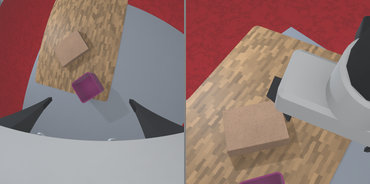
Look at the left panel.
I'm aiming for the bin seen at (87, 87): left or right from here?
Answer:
Left.
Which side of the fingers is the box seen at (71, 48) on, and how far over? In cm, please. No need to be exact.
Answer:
11 cm to the left.
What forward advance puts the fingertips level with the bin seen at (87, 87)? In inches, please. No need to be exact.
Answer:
~14 in.
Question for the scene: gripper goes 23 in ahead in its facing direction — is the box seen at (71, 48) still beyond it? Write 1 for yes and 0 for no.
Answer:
0
